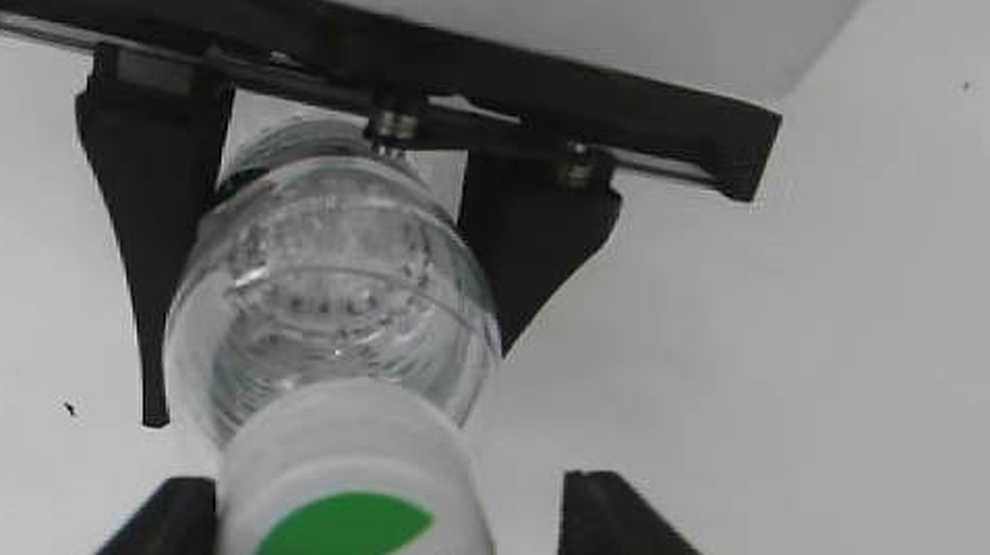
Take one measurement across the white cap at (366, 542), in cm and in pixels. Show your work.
True span ≈ 2.9 cm
Opposite edges: (220, 542), (489, 542)
Apparent span = 489 − 220 = 269 px
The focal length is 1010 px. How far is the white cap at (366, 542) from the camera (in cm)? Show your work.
Distance = focal length × true span ÷ apparent span = 1010 × 2.9 ÷ 269 = 10.9 cm
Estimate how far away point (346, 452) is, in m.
0.107
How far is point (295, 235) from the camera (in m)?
0.157
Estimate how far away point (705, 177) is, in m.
0.209
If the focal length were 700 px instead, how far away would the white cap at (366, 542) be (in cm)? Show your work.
Distance = focal length × true span ÷ apparent span = 700 × 2.9 ÷ 269 = 7.5 cm
